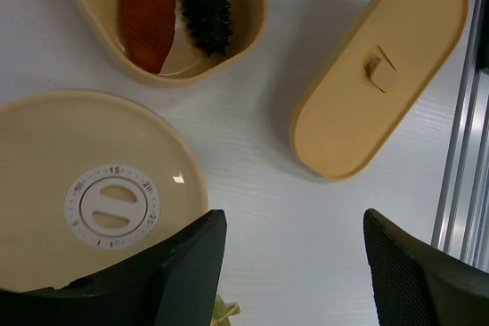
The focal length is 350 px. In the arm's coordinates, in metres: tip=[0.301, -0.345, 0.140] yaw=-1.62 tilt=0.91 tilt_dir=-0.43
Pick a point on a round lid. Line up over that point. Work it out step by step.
Round lid: at (101, 180)
Spot straight below the gripper: (223, 192)
Error right in the image ~ -0.075 m
Error up in the image ~ 0.016 m
Image right, in the arm's axes = (cos(yaw), sin(yaw)) = (cos(-1.62), sin(-1.62)) = (-0.049, -0.999)
Image up, in the arm's axes = (-sin(yaw), cos(yaw)) = (0.999, -0.049)
Move = error right * image right + error up * image up = -0.075 * (-0.049, -0.999) + 0.016 * (0.999, -0.049) = (0.020, 0.074) m
Goal = tip + move = (0.301, -0.345) + (0.020, 0.074) = (0.321, -0.271) m
Distance to move = sqrt(0.020**2 + 0.074**2) = 0.077 m
Already lined up (within 0.02 m)? 0.077 >= 0.02, so no
